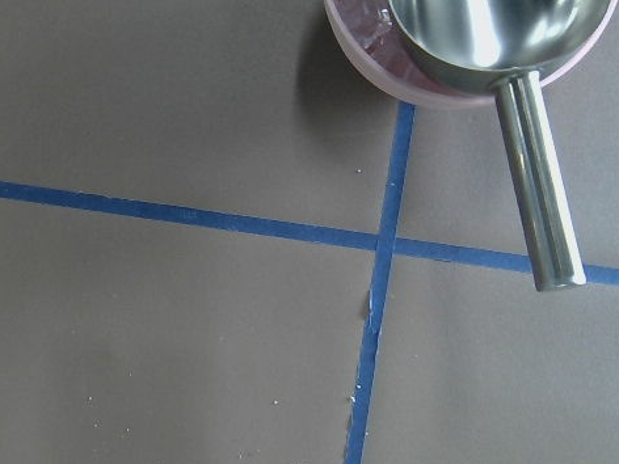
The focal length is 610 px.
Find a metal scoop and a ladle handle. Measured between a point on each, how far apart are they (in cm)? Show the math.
Metal scoop: at (479, 39), depth ≈ 27.9 cm
Ladle handle: at (529, 139), depth ≈ 26.0 cm
Difference in the image plane ≈ 5.3 cm
Depth difference = 27.9 - 26.0 = 1.9 cm
Total distance = sqrt(difference in the image plane^2 + depth difference^2) = sqrt(5.3^2 + 1.9^2) = 5.6 cm
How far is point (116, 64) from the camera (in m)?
0.369
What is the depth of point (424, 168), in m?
0.365
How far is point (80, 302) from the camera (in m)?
0.370
